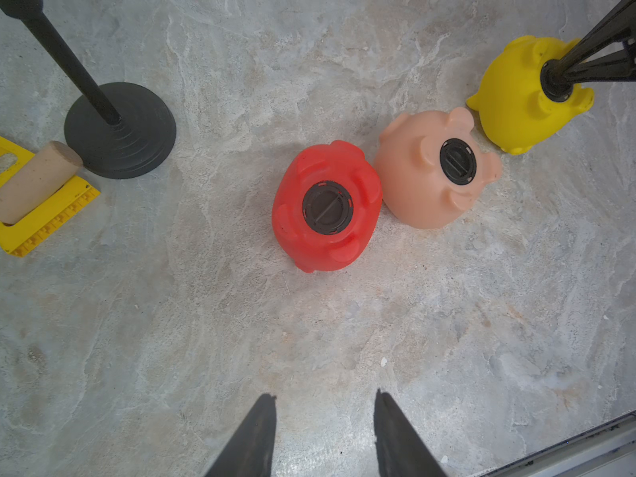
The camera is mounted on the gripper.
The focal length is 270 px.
Checking the spot at (407, 222) against the spot at (332, 219), the one with less depth is the spot at (332, 219).
The camera's distance to the spot at (544, 346) comes out to 30 centimeters.
Seen from the camera, the spot at (342, 170) lies at a depth of 23 centimeters.
The spot at (541, 224) is at a depth of 35 centimeters.
Measured from the camera, the spot at (123, 63) is 35 centimeters away.
Along the camera's viewing axis, the spot at (91, 219) is 29 centimeters out.
